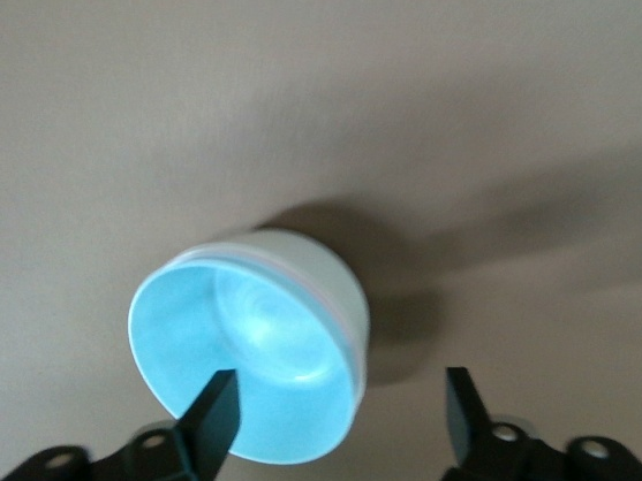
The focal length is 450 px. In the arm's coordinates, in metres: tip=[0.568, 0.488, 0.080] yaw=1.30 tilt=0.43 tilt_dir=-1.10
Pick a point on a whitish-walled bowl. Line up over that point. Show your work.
Whitish-walled bowl: at (341, 289)
Spot straight below the gripper: (360, 349)
Gap right in the picture ~ -0.018 m
Gap up in the picture ~ 0.009 m
Picture right, in the arm's axes = (cos(yaw), sin(yaw)) = (cos(1.30), sin(1.30)) = (0.267, 0.964)
Picture up, in the arm's axes = (-sin(yaw), cos(yaw)) = (-0.964, 0.267)
Move = gap right * picture right + gap up * picture up = -0.018 * (0.267, 0.964) + 0.009 * (-0.964, 0.267) = (-0.013, -0.015) m
New position = tip + move = (0.568, 0.488) + (-0.013, -0.015) = (0.555, 0.473) m
Distance to move = sqrt((-0.013)**2 + (-0.015)**2) = 0.01985 m
Already lined up (within 0.02 m)? 0.01985 < 0.02, so yes
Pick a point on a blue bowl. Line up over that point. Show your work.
Blue bowl: at (248, 364)
Spot straight below the gripper: (360, 349)
Gap right in the picture ~ -0.074 m
Gap up in the picture ~ -0.048 m
Picture right, in the arm's axes = (cos(yaw), sin(yaw)) = (cos(1.30), sin(1.30)) = (0.267, 0.964)
Picture up, in the arm's axes = (-sin(yaw), cos(yaw)) = (-0.964, 0.267)
Move = gap right * picture right + gap up * picture up = -0.074 * (0.267, 0.964) + (-0.048) * (-0.964, 0.267) = (0.027, -0.084) m
New position = tip + move = (0.568, 0.488) + (0.027, -0.084) = (0.595, 0.404) m
Distance to move = sqrt(0.027**2 + (-0.084)**2) = 0.088 m
Already lined up (within 0.02 m)? 0.088 >= 0.02, so no
